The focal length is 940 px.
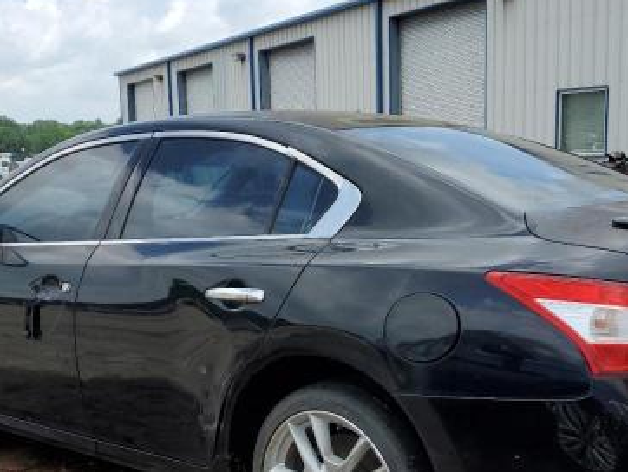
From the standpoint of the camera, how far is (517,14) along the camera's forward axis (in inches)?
668

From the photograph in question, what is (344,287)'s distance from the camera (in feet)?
8.81

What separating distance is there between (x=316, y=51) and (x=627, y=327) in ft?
72.3

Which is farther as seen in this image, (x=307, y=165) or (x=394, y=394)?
(x=307, y=165)

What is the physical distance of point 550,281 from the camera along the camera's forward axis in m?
2.37

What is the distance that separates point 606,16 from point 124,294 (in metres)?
13.5

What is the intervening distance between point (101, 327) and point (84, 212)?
543 mm

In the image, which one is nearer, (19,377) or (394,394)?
(394,394)

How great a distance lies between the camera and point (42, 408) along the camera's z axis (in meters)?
3.71

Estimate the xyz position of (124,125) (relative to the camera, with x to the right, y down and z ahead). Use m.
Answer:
(-0.76, -0.44, 3.82)

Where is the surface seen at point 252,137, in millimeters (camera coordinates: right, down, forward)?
(-213, -338, 3267)

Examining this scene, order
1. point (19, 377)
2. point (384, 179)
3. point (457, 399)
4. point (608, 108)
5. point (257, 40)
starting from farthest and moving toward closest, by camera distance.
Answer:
point (257, 40) → point (608, 108) → point (19, 377) → point (384, 179) → point (457, 399)

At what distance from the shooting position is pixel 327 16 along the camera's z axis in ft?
75.9

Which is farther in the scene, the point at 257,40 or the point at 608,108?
the point at 257,40

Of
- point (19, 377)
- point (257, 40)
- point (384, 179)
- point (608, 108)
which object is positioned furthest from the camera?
point (257, 40)

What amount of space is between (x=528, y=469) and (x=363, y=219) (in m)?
0.91

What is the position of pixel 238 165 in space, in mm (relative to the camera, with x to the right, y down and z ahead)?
(-262, -243, 3278)

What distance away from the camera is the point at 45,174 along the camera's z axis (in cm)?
402

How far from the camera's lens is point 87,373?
3462 millimetres

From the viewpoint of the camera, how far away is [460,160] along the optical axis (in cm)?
312

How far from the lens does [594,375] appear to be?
7.38 feet

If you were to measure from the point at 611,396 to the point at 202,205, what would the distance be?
5.34ft

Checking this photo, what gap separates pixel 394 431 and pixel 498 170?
1.01 metres
